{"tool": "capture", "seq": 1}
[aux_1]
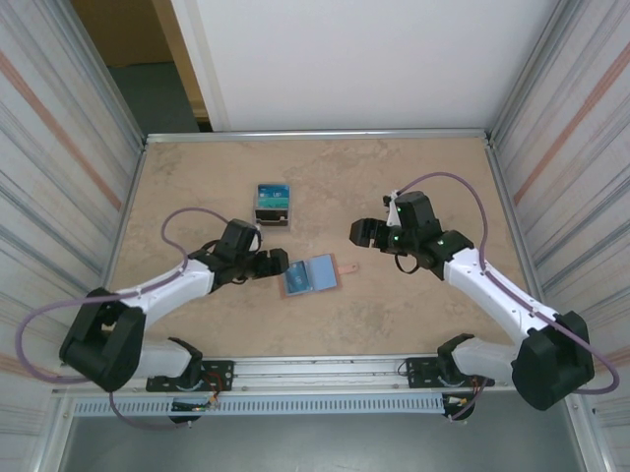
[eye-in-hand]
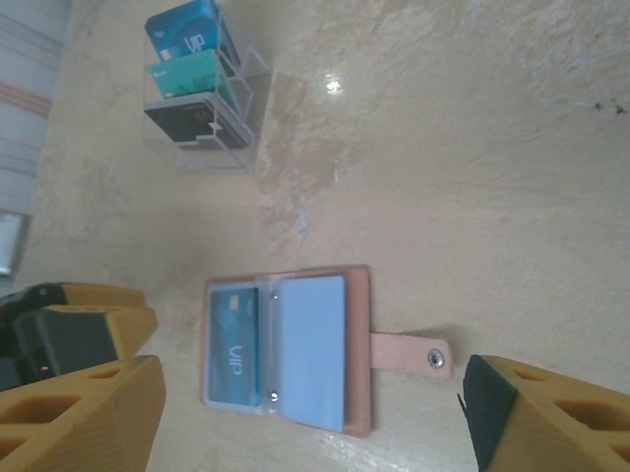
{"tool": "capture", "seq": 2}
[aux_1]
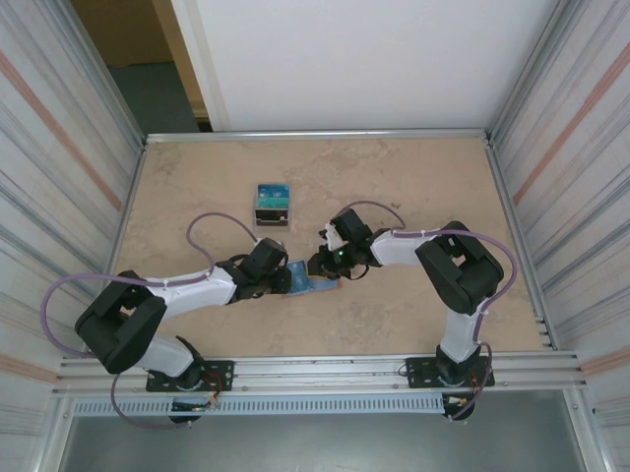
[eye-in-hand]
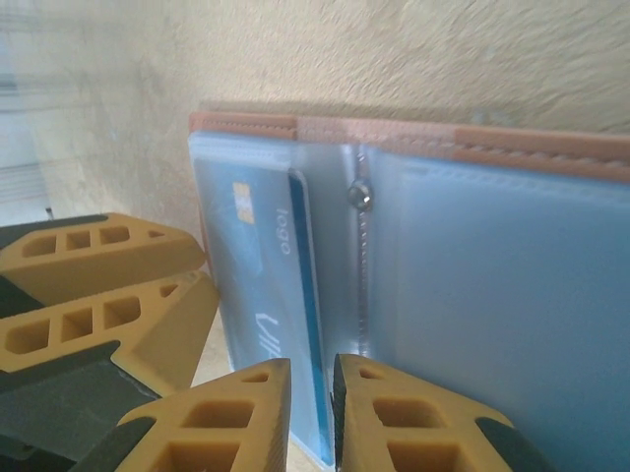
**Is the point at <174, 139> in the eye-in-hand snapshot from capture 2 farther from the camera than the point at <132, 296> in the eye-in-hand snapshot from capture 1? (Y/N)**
N

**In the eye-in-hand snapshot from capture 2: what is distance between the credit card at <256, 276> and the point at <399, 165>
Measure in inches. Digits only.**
2.2

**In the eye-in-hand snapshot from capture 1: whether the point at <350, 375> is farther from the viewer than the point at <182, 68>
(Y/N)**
N

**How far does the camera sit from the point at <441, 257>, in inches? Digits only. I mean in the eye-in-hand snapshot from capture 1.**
9.2

